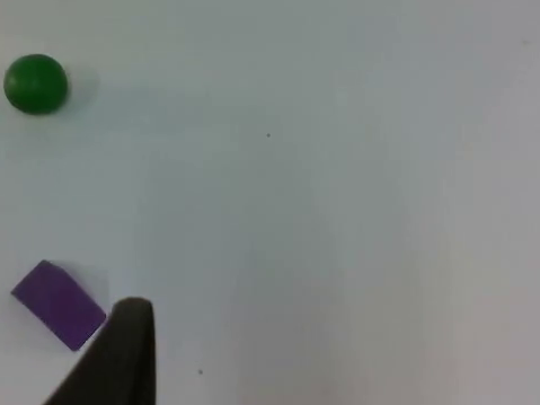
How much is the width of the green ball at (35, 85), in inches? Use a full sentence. For the green ball at (35, 85), the width is 1.8 inches.
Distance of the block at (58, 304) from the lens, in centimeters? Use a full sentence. Seen from the camera, the block at (58, 304) lies at a depth of 41.7 centimeters.
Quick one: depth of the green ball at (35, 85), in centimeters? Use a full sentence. The range from the camera to the green ball at (35, 85) is 48.8 centimeters.
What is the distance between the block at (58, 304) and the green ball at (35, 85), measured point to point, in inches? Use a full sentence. The distance from the block at (58, 304) to the green ball at (35, 85) is 6.3 inches.
